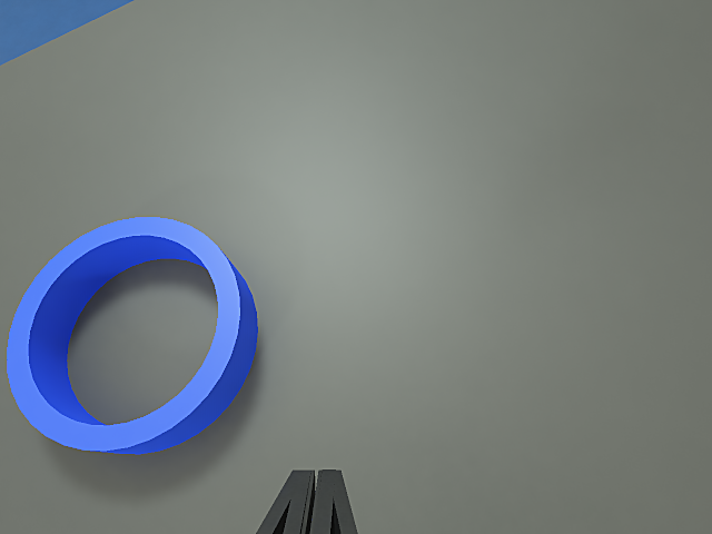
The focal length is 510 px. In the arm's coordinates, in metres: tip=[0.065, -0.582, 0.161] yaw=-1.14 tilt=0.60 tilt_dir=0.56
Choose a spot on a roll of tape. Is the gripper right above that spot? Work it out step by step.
Roll of tape: pixel (63, 307)
Spot straight below the gripper: (357, 494)
Gap right in the image ~ -0.125 m
Gap up in the image ~ 0.074 m
Image right, in the arm's axes = (cos(yaw), sin(yaw)) = (cos(-1.14), sin(-1.14)) = (0.418, -0.909)
Image up, in the arm's axes = (-sin(yaw), cos(yaw)) = (0.909, 0.418)
Move = gap right * image right + gap up * image up = -0.125 * (0.418, -0.909) + 0.074 * (0.909, 0.418) = (0.015, 0.145) m
Target = tip + move = (0.065, -0.582) + (0.015, 0.145) = (0.080, -0.437) m
Distance to move = sqrt(0.015**2 + 0.145**2) = 0.146 m
Lined up (within 0.02 m)? 0.146 >= 0.02, so no
